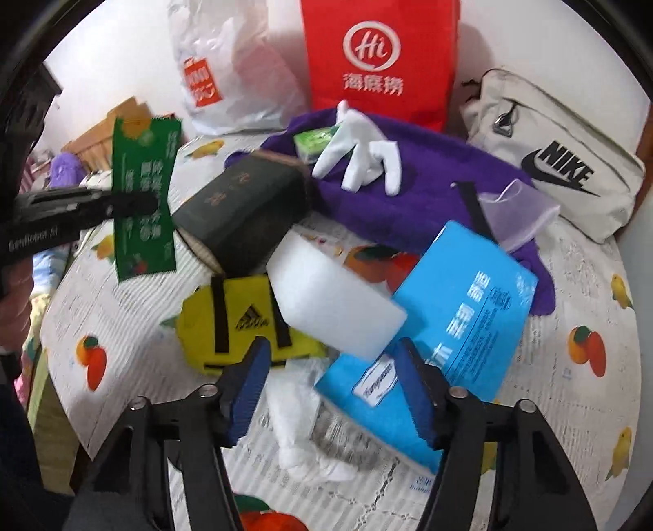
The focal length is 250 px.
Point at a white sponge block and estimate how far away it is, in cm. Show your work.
Pixel: (323, 299)
Edges: (306, 333), (350, 271)
Size in the image = √((350 - 306)² + (333 - 271)²) = 76 px
Actual size ≈ 3.2 cm
Distance = focal length · actual size / size in the image = 250 · 3.2 / 76 = 10.5 cm
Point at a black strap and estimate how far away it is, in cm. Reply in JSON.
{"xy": [465, 187], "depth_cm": 27.0}
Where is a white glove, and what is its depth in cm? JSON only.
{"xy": [375, 153], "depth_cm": 27.1}
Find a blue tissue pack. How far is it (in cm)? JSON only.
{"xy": [465, 297], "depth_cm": 13.4}
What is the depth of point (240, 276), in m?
0.211
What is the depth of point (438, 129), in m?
0.312
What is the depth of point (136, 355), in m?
0.179
